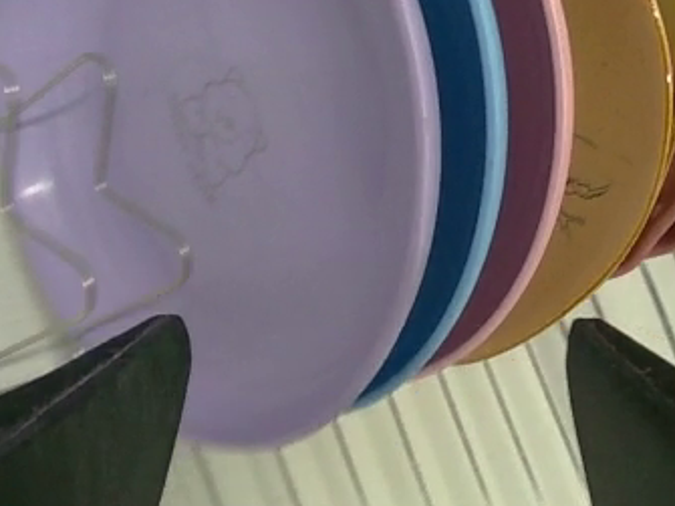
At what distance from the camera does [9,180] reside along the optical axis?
306mm

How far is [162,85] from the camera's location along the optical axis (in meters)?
0.244

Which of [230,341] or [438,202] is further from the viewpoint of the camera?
[230,341]

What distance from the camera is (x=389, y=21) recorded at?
6.79 inches

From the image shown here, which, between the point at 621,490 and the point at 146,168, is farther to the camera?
the point at 146,168

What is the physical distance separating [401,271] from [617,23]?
0.097 meters

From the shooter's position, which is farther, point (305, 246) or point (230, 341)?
point (230, 341)

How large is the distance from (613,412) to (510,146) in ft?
0.326

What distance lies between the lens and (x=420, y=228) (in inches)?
7.07

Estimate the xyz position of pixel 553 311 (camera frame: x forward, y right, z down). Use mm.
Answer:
(251, 70, 19)

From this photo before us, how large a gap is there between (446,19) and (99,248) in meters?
0.162

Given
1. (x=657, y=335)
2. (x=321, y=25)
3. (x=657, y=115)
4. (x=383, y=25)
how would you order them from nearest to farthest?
(x=383, y=25) → (x=321, y=25) → (x=657, y=115) → (x=657, y=335)

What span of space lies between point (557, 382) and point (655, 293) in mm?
113

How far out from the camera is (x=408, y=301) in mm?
189

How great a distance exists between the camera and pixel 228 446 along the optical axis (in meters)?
0.241

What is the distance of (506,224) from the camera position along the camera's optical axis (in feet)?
0.683

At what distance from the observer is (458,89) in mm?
183

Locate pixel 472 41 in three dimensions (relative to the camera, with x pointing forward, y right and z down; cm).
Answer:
(17.9, 3.1, -4.9)

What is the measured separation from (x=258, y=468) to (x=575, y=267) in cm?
16.7

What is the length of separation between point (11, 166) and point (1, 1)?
0.059m

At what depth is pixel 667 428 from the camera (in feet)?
0.296

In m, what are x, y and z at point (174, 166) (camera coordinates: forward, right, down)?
(0.248, -0.050, -0.027)

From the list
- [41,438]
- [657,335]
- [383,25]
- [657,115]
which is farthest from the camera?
[657,335]
